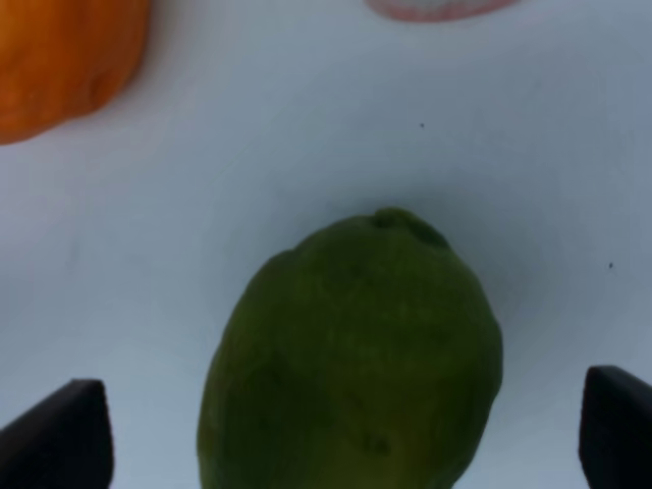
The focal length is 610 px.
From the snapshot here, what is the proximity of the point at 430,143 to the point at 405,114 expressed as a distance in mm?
10

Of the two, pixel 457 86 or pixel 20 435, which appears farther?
pixel 457 86

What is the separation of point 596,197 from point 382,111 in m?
0.062

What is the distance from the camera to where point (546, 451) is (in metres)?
0.170

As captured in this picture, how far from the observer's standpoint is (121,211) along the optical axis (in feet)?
0.625

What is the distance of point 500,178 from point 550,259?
2.5cm

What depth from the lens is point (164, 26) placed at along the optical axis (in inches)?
7.13

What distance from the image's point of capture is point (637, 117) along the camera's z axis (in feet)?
0.530

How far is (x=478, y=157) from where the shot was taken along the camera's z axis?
16.8cm

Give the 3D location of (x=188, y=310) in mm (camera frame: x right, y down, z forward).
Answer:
(-41, 19, 187)

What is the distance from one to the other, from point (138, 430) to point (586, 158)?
155 millimetres

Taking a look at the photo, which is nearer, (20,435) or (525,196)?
(20,435)

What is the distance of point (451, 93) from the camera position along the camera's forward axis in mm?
169

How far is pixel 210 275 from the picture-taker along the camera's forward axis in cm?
18.5

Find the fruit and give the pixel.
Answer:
[351,357]

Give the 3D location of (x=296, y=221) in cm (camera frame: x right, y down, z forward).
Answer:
(-0.8, -0.8, 17.9)

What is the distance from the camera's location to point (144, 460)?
19.4 cm
